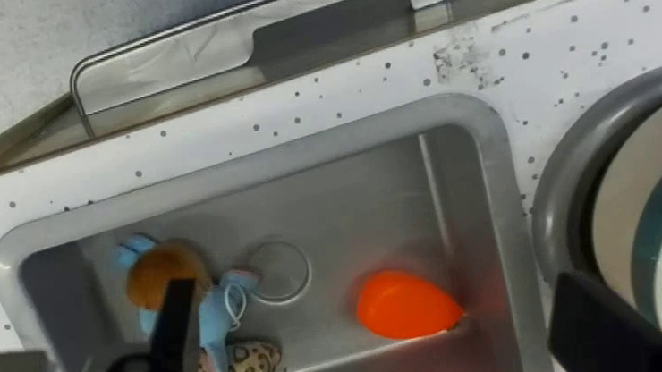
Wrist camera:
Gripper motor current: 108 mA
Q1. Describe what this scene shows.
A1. A metal basin set in a white speckled counter is seen from above, with a bright orange rounded object and a light blue and brown soft toy inside it. A round item with a thick grey rim sits on the right, and a metal frame lies along the top left. Dark parts, probably the gripper's, show at the bottom edge.

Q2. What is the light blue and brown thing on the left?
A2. It looks like a soft toy or doll with a brown head and light blue parts.

Q3. What's the camera's distance to the grey sink at (501, 161)?
A3. Approx. 30.1 centimeters

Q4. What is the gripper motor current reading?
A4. The gripper motor current is 108 mA.

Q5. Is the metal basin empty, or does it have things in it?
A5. It has things in it

